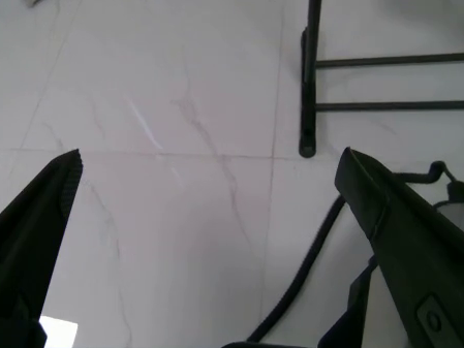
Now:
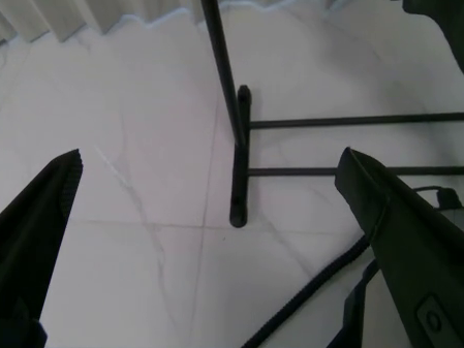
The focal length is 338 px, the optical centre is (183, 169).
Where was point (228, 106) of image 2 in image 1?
[310, 36]
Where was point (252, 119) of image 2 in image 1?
[318, 58]
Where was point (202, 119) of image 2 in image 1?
[266, 60]
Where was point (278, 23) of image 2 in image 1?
out of view
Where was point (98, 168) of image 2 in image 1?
[164, 108]
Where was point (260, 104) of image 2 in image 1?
[326, 45]
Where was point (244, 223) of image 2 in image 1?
[313, 154]
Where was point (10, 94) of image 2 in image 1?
[68, 39]
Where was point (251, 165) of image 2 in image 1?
[318, 101]
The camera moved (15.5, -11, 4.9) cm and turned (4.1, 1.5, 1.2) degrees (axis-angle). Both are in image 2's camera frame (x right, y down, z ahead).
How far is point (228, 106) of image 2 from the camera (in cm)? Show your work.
Match in image 1: (310, 36)
Lens distortion: small
Without the rotation = (310, 36) rotated by (-4.1, -1.5, -1.2) degrees = (295, 62)
Disparity in x = 295 - 228 = 67 px
Pixels from centre = 295 - 183 = 112 px
Depth = (focal length × move right - pixels from centre × move ahead) / disparity = (338 × 15.5 - 112 × 4.9) / 67 = (5239 - 548.8) / 67 = 4690.2 / 67 = 70.0 cm
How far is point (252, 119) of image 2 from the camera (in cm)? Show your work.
Match in image 1: (318, 58)
Lens distortion: small
Without the rotation = (318, 58) rotated by (-4.1, -1.5, -1.2) degrees = (303, 83)
Disparity in x = 303 - 252 = 51 px
Pixels from centre = 303 - 183 = 120 px
Depth = (focal length × move right - pixels from centre × move ahead) / disparity = (338 × 15.5 - 120 × 4.9) / 51 = (5239 - 588) / 51 = 4651 / 51 = 91.2 cm
